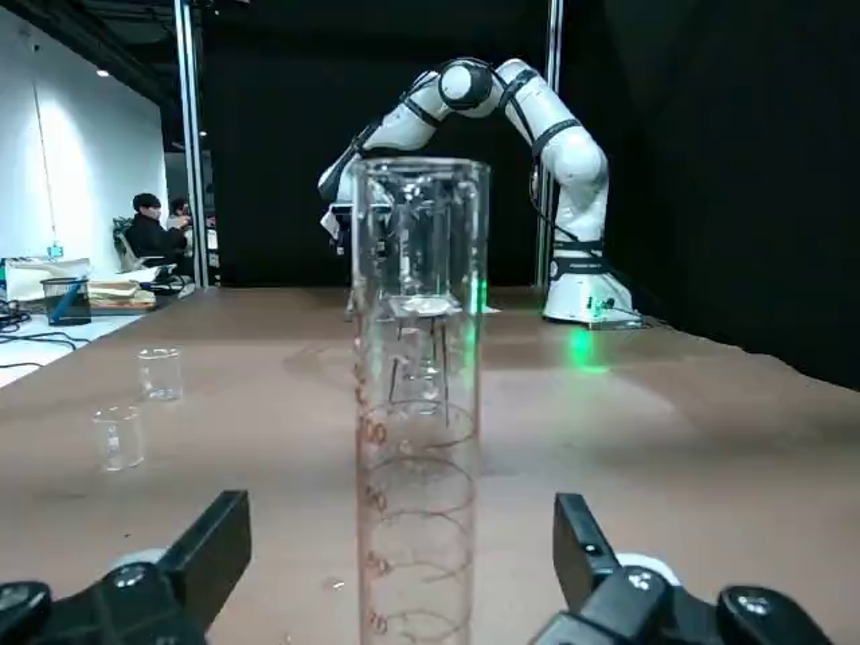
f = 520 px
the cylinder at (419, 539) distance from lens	13.0 centimeters.
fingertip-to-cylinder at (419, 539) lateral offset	Right by 0.6 centimeters.
